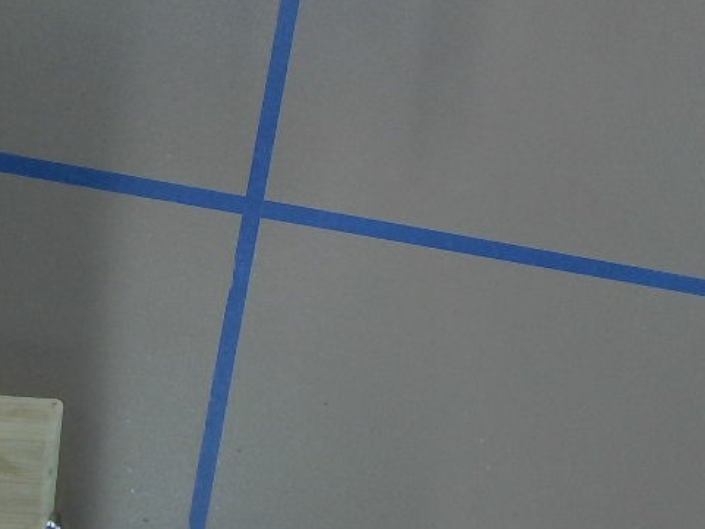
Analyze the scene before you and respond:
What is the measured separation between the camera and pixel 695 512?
0.438 m

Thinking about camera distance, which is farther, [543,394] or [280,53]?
[543,394]

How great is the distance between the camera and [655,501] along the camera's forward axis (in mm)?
432

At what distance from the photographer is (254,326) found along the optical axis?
0.373 metres

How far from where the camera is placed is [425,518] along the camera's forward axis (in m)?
0.403

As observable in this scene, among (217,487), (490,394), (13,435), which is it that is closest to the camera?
(13,435)

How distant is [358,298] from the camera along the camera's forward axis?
383mm

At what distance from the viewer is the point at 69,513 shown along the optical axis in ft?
1.186

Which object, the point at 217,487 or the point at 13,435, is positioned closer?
the point at 13,435

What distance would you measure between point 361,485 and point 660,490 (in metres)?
0.190

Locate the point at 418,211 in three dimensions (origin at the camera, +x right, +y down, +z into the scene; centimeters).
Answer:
(3.7, -3.0, 38.5)

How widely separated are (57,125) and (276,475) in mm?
225

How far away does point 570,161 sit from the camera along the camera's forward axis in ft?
1.312

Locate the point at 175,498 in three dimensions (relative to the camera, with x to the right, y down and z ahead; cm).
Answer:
(-9.9, 13.1, 37.2)

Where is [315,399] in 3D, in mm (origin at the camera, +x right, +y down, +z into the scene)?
(-21, 76, 383)

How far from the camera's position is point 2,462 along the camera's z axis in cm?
33.5

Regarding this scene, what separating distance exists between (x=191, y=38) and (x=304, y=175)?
0.093 m

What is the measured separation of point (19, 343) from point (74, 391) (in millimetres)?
38

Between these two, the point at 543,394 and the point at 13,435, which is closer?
the point at 13,435

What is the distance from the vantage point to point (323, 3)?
36.4cm

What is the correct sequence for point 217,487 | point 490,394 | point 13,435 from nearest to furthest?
point 13,435 < point 217,487 < point 490,394

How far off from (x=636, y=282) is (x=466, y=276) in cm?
10.6

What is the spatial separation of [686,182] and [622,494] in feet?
0.635
